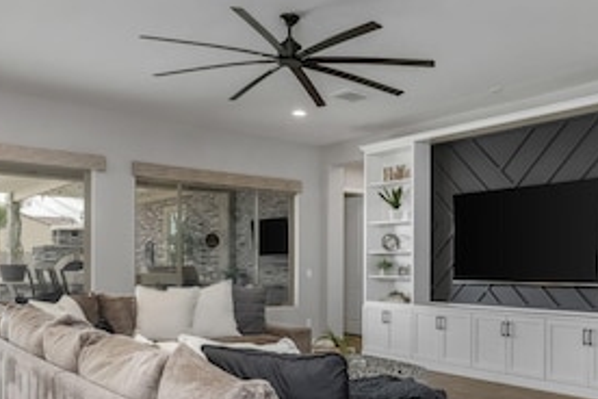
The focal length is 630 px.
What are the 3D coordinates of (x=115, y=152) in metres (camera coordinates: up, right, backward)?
(0.44, -1.86, -7.07)

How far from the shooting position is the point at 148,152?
23.9 ft

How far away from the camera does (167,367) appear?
6.48 ft

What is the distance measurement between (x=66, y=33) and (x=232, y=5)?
4.48ft

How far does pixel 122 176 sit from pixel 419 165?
3.17m

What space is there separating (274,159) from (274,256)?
1254mm

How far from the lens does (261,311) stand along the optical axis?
19.8ft

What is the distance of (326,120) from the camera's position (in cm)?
727

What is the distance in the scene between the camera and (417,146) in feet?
22.8

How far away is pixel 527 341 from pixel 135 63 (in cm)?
411

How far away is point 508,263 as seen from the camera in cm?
598

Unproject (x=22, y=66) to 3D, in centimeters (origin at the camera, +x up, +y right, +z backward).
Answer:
(103, -218, -566)

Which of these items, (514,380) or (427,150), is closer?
(514,380)

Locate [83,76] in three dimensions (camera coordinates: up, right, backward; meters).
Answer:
(1.00, -1.79, -5.89)

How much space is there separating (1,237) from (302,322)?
12.1ft

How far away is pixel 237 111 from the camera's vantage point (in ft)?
22.9

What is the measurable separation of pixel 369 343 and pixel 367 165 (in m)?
2.11

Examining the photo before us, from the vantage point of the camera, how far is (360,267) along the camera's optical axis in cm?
1011

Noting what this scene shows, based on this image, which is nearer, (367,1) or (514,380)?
(367,1)

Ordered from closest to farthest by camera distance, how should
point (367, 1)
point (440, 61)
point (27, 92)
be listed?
point (367, 1) < point (440, 61) < point (27, 92)

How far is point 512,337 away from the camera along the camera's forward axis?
5620 mm

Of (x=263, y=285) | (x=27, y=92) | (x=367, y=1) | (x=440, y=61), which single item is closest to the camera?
(x=367, y=1)
